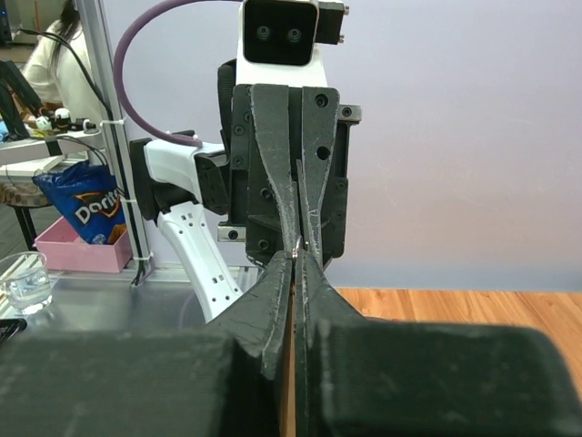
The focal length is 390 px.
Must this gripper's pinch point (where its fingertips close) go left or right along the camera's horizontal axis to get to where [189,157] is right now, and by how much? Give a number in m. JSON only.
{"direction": "left", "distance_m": 0.104}

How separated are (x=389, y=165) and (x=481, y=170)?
6.95 inches

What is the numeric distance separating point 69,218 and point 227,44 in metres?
0.455

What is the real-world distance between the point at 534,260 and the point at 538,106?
0.344 metres

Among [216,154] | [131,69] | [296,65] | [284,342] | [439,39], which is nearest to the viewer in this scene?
[284,342]

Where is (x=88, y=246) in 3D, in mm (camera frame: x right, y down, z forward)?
(-421, 58, 813)

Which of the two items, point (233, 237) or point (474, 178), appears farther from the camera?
point (474, 178)

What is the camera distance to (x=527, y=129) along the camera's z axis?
2.283 feet

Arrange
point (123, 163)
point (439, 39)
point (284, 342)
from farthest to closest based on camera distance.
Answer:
1. point (123, 163)
2. point (439, 39)
3. point (284, 342)

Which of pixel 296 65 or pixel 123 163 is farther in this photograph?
pixel 123 163

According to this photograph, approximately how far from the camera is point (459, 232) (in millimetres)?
805

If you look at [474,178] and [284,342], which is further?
[474,178]

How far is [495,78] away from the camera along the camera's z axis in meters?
0.655

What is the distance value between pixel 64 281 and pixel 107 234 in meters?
0.131

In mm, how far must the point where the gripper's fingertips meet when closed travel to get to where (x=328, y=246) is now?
90

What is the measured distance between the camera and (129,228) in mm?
801

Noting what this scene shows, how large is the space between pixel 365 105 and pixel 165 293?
1.744 feet

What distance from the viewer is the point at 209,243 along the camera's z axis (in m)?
0.560

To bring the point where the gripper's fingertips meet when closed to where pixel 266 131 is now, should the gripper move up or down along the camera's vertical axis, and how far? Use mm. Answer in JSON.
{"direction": "up", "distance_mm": 64}

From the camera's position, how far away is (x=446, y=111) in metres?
0.685

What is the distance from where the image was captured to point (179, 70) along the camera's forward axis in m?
0.665

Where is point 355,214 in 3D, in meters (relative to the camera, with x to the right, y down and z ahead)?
(0.130, -0.008, 0.791)

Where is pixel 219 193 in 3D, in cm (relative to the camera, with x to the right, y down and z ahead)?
(-6.6, -2.3, 36.2)

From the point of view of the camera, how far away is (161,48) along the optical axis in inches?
25.56

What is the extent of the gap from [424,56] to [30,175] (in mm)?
1136

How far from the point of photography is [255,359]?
0.142 ft

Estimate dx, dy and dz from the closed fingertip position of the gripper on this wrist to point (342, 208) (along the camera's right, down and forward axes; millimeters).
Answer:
(36, -23, 89)
